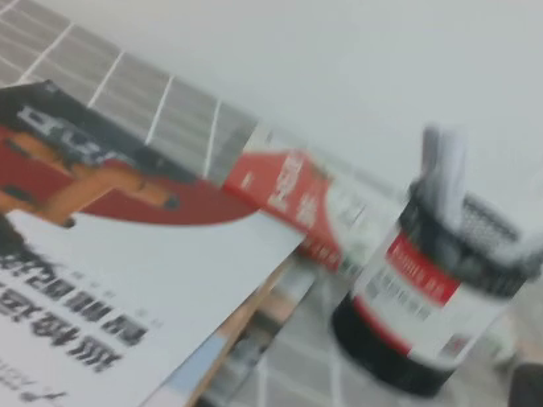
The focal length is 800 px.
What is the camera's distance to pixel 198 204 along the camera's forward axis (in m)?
0.506

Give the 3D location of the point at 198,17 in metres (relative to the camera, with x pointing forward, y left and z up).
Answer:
(0.742, 0.066, 0.168)

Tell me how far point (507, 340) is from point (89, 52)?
1.364 feet

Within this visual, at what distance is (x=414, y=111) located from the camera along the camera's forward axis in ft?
2.515

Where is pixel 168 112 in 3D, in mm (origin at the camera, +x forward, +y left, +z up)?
(666, 85, 75)

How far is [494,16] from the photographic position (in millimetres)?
721

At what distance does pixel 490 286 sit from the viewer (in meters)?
0.440

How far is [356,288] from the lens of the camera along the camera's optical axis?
485 millimetres

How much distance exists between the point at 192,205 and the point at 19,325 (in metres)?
0.193

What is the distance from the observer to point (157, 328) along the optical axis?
362 millimetres

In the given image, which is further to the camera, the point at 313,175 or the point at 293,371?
the point at 313,175

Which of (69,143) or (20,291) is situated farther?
(69,143)

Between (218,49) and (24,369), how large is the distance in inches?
19.71

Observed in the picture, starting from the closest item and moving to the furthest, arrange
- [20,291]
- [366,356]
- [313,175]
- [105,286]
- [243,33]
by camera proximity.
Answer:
[20,291] → [105,286] → [366,356] → [313,175] → [243,33]

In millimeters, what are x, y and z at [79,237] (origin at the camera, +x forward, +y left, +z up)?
(403, 97, -17)

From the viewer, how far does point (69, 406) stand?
0.957ft

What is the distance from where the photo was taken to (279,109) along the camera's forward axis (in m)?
0.775

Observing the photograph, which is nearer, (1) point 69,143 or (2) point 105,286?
(2) point 105,286

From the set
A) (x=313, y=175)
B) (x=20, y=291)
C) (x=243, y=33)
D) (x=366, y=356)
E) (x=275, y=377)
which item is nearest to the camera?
(x=20, y=291)

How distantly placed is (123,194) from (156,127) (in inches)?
6.55

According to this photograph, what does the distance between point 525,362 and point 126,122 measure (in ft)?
1.113

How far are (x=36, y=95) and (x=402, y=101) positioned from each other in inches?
14.15

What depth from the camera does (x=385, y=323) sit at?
18.05 inches
